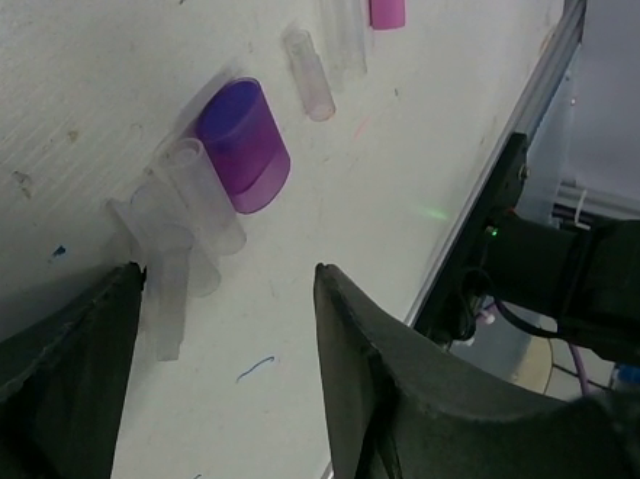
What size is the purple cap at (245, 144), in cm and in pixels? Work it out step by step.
Actual size ≈ 3.5 cm
Opposite edges: (219, 92), (272, 197)
Apparent size = √((272 - 219)² + (197 - 92)²) = 118 px
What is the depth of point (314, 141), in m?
0.213
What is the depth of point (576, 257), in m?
0.379
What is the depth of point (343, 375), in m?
0.104
